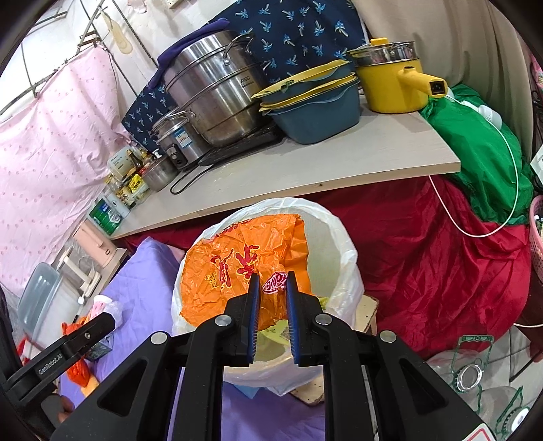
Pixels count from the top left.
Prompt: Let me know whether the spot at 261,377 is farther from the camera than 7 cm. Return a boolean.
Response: true

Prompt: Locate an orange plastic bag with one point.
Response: 237,267

